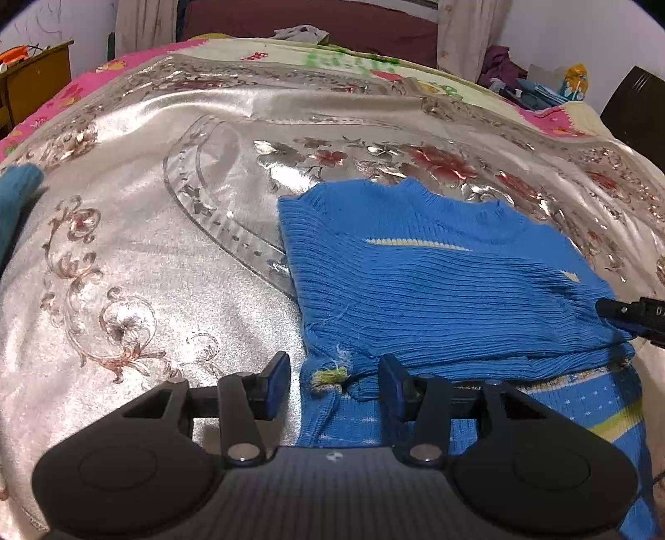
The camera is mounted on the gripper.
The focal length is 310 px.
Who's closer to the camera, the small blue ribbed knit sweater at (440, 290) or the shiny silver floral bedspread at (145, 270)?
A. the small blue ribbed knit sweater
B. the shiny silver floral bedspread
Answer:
B. the shiny silver floral bedspread
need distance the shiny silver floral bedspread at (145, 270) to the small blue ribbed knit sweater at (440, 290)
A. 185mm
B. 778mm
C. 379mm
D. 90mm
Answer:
A. 185mm
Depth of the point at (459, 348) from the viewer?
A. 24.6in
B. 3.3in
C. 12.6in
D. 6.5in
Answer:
D. 6.5in
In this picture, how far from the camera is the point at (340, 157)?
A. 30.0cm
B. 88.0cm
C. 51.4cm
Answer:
A. 30.0cm
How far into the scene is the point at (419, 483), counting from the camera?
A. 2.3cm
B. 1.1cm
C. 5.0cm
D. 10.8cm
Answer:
C. 5.0cm
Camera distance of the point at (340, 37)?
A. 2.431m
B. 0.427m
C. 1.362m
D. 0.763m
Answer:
C. 1.362m
